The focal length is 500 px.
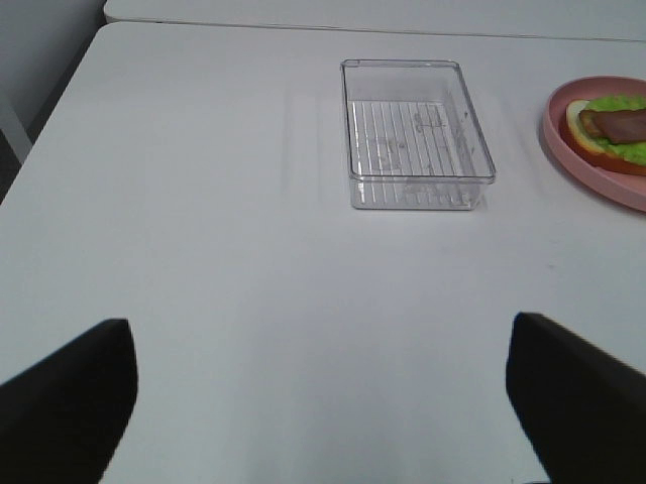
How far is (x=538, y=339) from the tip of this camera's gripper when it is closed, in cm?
4.9

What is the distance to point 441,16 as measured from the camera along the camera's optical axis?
0.73 m

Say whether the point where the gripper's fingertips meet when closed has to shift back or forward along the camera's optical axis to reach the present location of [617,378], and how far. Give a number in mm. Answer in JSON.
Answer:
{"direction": "back", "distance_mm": 34}

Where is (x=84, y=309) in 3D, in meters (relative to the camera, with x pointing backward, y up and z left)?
(-0.399, -0.071, 0.188)

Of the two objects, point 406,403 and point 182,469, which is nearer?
point 182,469

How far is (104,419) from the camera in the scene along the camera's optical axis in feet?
0.34

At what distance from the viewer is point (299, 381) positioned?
36.7cm

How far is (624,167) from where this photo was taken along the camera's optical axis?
0.51 metres

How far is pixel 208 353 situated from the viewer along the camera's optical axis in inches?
14.91

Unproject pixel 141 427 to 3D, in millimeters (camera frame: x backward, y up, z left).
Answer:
(-342, -141, 122)

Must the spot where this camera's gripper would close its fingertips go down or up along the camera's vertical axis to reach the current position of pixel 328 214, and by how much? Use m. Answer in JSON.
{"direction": "up", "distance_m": 0.037}

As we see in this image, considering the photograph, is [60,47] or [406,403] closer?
[406,403]

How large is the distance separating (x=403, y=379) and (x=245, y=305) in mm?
137

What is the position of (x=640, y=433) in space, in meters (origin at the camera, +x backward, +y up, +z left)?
(-0.076, -0.032, -0.049)

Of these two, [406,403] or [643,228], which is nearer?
[406,403]

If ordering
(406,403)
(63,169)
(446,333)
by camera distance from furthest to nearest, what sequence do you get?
(63,169) > (446,333) > (406,403)

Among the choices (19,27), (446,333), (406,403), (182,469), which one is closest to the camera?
(182,469)

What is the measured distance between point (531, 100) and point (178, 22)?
1.570 feet

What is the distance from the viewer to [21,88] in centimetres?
58.0

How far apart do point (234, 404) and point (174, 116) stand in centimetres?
33.8

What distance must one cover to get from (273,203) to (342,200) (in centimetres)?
6.8

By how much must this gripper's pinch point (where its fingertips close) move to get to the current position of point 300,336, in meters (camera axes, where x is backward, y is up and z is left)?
(-0.270, -0.060, 0.016)

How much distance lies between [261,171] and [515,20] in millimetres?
480

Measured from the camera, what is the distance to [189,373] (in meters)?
0.37

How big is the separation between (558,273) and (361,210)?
0.18 metres

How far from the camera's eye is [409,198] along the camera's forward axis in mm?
479

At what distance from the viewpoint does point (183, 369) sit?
1.213 feet
